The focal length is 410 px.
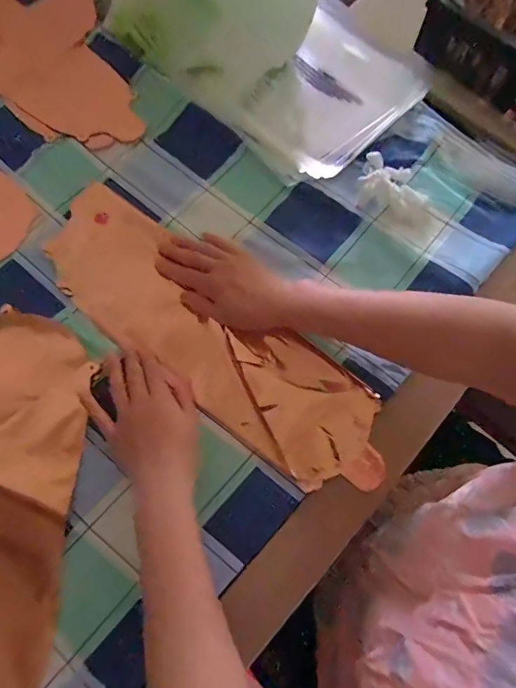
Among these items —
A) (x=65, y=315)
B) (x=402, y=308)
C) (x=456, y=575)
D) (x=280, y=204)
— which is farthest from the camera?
(x=280, y=204)

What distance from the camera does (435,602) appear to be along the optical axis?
32.4 centimetres

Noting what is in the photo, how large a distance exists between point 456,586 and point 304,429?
0.177 metres

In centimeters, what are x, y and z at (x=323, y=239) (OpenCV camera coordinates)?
(7.6, -12.1, 47.9)

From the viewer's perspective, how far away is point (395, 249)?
1.558 feet

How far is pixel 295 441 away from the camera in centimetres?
41.5

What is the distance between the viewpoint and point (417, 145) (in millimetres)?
517

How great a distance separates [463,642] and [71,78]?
71.6cm

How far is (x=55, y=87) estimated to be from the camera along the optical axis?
0.539 metres

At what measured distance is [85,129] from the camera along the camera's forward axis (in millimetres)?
513

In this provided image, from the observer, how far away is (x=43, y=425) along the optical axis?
403 millimetres

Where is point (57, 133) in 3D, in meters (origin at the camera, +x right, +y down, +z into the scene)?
(-0.245, -0.258, 0.506)

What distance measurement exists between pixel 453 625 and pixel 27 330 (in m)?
0.453

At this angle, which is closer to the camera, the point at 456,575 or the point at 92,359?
the point at 456,575

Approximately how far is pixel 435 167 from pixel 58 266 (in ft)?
1.516

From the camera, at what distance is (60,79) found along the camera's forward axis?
543mm

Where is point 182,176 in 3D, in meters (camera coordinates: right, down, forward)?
(-0.091, -0.204, 0.501)

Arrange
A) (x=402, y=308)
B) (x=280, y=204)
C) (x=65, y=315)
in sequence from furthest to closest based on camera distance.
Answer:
(x=280, y=204) → (x=65, y=315) → (x=402, y=308)

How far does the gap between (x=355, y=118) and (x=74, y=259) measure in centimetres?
38.0

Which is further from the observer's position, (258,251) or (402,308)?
(258,251)

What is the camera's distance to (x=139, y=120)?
51.2cm

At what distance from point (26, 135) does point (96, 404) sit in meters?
0.355
